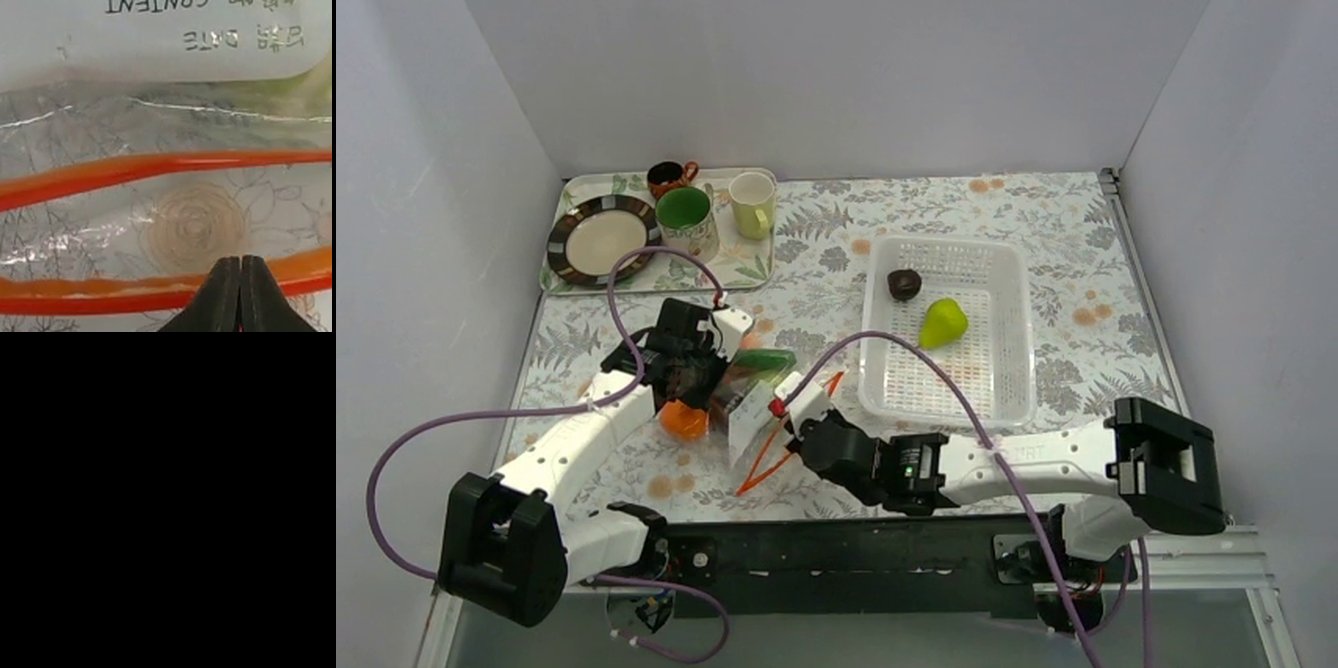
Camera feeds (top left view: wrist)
Query: I'm trying to tell which is farther from the camera, the surface at (264, 238) or the surface at (318, 35).
[A] the surface at (264, 238) [B] the surface at (318, 35)
Result: A
Query: I'm trying to tell which is farther from the camera, the surface at (79, 166) or the surface at (326, 76).
[A] the surface at (326, 76) [B] the surface at (79, 166)
Result: B
Query: I'm trying to tell which is farther from the camera, the surface at (78, 98) or the surface at (274, 30).
[A] the surface at (274, 30) [B] the surface at (78, 98)
Result: B
Query: Tell me how far into the scene the surface at (14, 64) sits, measured from the camera.
[A] 15 centimetres [B] 22 centimetres [C] 32 centimetres
Result: A
Query: how far away is the surface at (318, 35) from the surface at (78, 98)
[A] 20 centimetres [B] 12 centimetres
Result: B
Query: Length of the straight line joining the surface at (79, 166) and the surface at (14, 64)?
[A] 10 centimetres [B] 20 centimetres
Result: A
